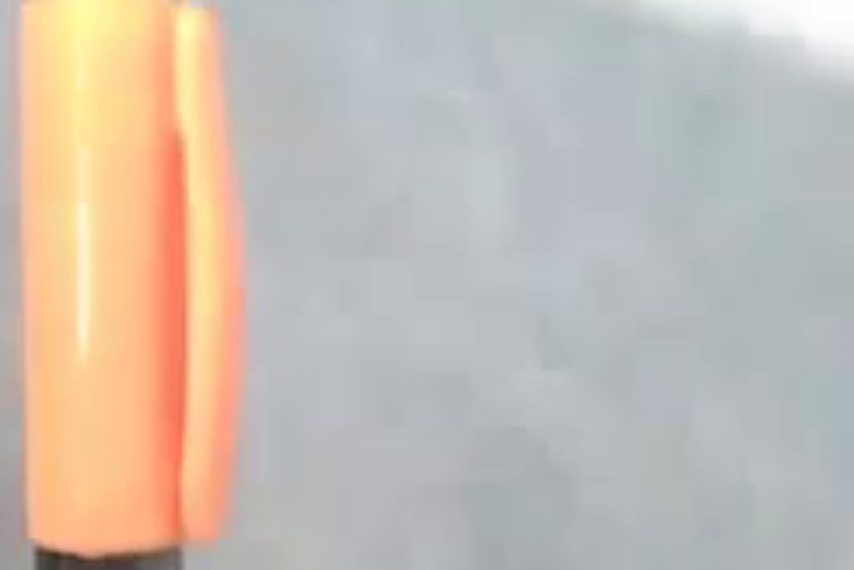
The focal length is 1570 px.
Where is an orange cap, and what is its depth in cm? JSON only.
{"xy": [131, 246], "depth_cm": 11.4}
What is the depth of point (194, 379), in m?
0.117
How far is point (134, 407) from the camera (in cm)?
11.6
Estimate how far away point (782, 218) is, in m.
0.424
